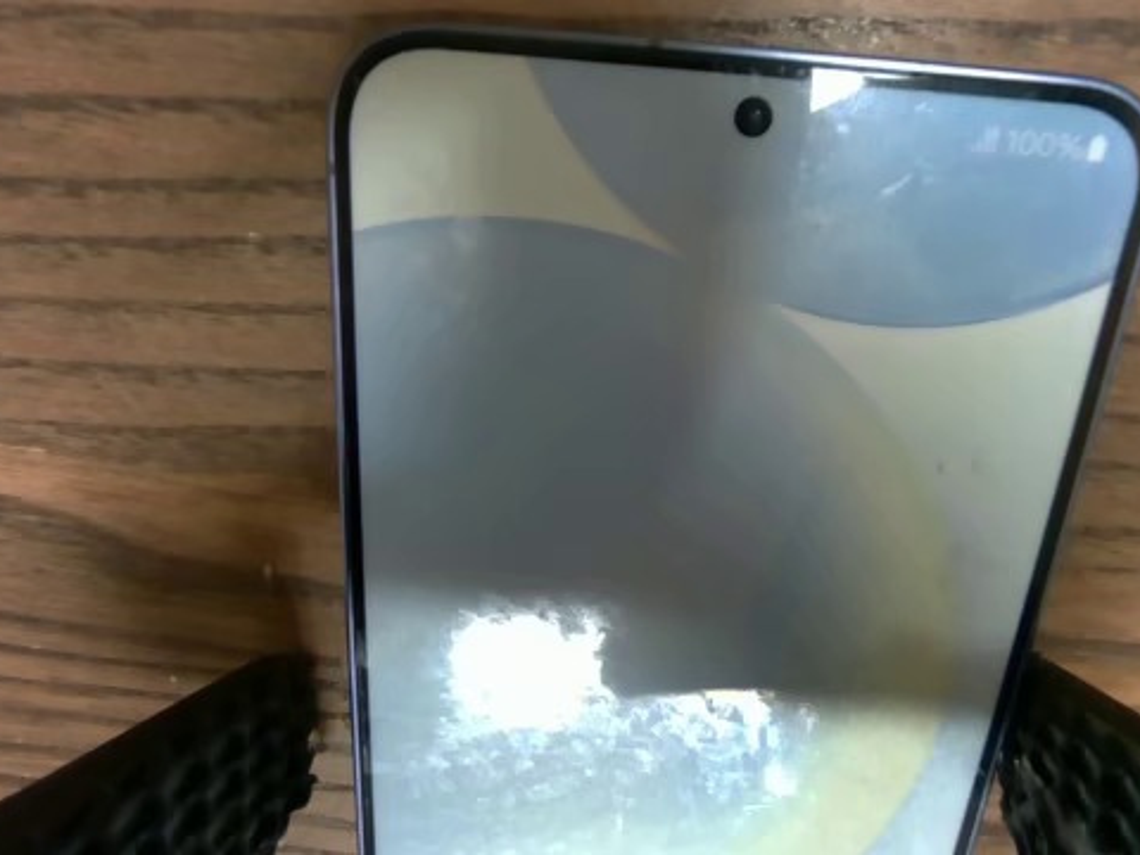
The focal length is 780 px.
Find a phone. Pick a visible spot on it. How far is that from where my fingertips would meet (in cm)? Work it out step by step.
Where the fingertips would meet: at (623, 702), depth ≈ 9.5 cm
Phone: at (737, 274), depth ≈ 7.3 cm
Forward = object depth - fingertip depth = 7.3 - 9.5 = -2.2 cm
Right of the fingertips ≈ 1.1 cm
Down from the fingertips ≈ -4.8 cm
Straight-line distance = √(forward² + right² + down²) = √((-2.2)² + 1.1² + (-4.8)²) = 5.4 cm
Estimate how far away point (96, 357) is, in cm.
8.3
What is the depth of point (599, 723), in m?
0.089
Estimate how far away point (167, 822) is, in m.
0.069
